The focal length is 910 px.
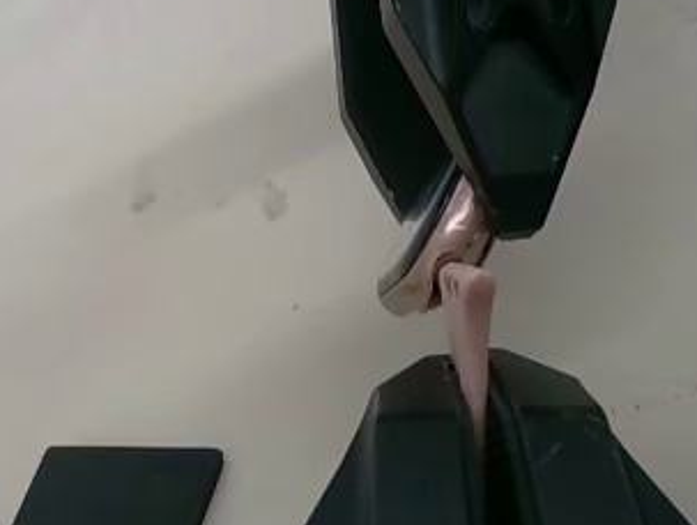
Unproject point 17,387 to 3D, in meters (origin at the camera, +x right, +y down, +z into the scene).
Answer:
(-0.094, 0.036, 0.260)

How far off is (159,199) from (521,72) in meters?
0.202

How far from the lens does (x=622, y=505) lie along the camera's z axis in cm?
6.7

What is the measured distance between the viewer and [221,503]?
201mm

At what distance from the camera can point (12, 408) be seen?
0.255 m

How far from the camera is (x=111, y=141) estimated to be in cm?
32.9

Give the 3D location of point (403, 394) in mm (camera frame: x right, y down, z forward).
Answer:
(5, 12, 81)

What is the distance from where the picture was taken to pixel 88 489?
21.4cm

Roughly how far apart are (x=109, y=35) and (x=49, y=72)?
1.19 inches

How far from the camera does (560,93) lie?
0.105 meters

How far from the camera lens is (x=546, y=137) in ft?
0.343

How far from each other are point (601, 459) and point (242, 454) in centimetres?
14.7

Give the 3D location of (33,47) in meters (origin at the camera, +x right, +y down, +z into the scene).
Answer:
(-0.143, -0.097, 0.422)

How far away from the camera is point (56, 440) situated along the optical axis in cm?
23.8

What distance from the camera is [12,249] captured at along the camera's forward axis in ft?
1.023

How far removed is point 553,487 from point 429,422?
0.46 inches
